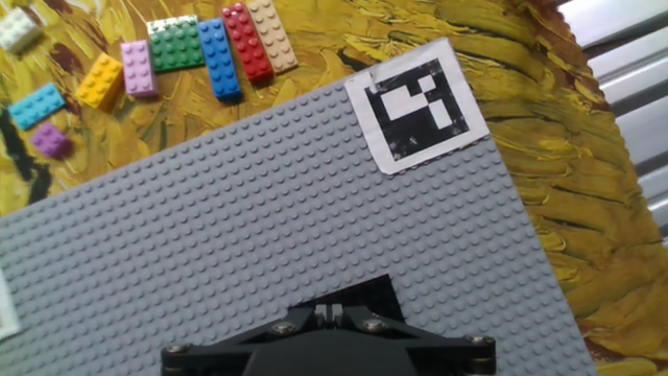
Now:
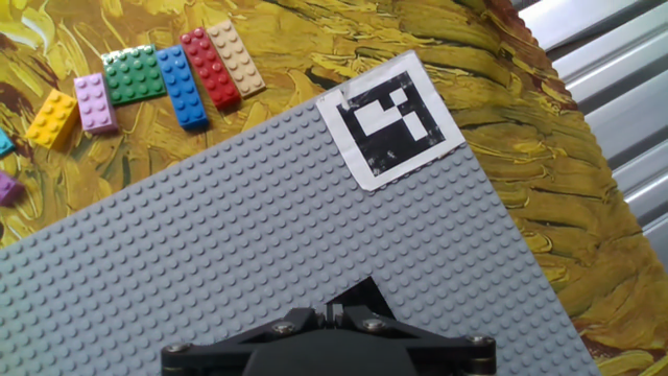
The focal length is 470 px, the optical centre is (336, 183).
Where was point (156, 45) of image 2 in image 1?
[198, 16]
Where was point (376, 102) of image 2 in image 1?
[403, 87]
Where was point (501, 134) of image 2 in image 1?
[527, 129]
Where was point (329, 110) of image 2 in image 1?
[357, 92]
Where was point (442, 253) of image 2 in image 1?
[453, 242]
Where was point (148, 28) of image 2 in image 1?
[193, 0]
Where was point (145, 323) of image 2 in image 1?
[169, 276]
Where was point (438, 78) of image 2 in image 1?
[469, 68]
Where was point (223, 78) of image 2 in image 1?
[258, 53]
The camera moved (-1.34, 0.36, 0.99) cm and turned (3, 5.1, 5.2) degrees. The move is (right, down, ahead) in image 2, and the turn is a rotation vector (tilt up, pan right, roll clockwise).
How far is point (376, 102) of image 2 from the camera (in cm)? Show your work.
In image 1: (403, 87)
Lens distortion: small
With the camera's turn undone = (403, 87) rotated by (-3, -5.1, -5.2) degrees = (353, 109)
Parallax in x = 353 - 376 = -23 px
Pixels from centre = 353 - 336 = 17 px
Depth = (focal length * move right - pixels from centre * move ahead) / parallax = (470 * (-1.34) - 17 * 0.99) / (-23) = (-629.8 - 16.83) / (-23) = -646.63 / (-23) = 28.1 cm
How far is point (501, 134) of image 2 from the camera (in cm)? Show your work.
In image 1: (527, 129)
Lens distortion: small
With the camera's turn undone = (527, 129) rotated by (-3, -5.1, -5.2) degrees = (475, 140)
Parallax in x = 475 - 501 = -26 px
Pixels from centre = 475 - 336 = 139 px
Depth = (focal length * move right - pixels from centre * move ahead) / parallax = (470 * (-1.34) - 139 * 0.99) / (-26) = (-629.8 - 137.61) / (-26) = -767.41 / (-26) = 29.5 cm
